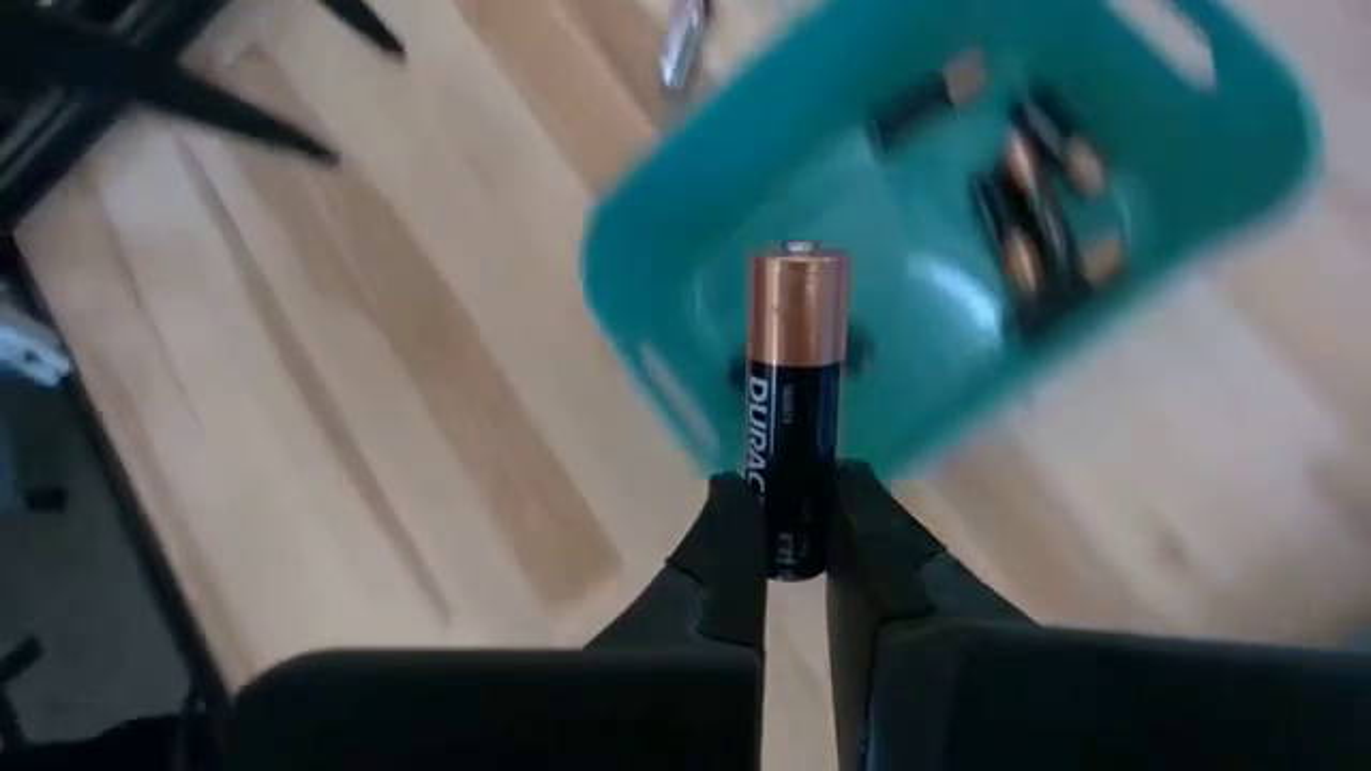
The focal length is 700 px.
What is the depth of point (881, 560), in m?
0.077
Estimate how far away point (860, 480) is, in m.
0.101
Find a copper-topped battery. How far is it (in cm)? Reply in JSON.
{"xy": [791, 407], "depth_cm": 9.7}
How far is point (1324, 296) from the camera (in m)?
0.253
